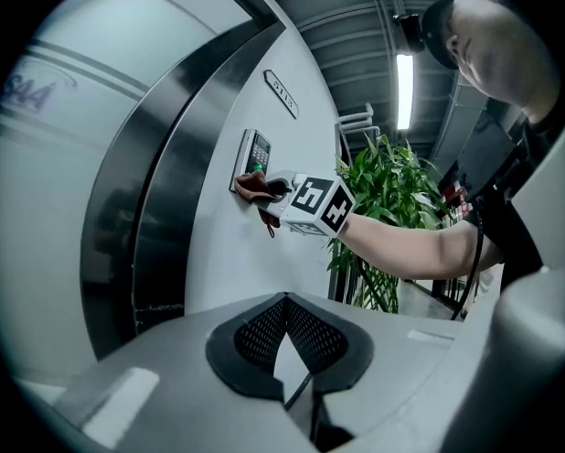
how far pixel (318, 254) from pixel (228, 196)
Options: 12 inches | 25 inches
25 inches
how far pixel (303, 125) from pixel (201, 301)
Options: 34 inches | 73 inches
34 inches
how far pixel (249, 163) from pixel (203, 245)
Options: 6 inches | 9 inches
9 inches
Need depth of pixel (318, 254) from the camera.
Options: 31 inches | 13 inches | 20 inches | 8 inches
31 inches
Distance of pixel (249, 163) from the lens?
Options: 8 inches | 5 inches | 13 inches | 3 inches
13 inches
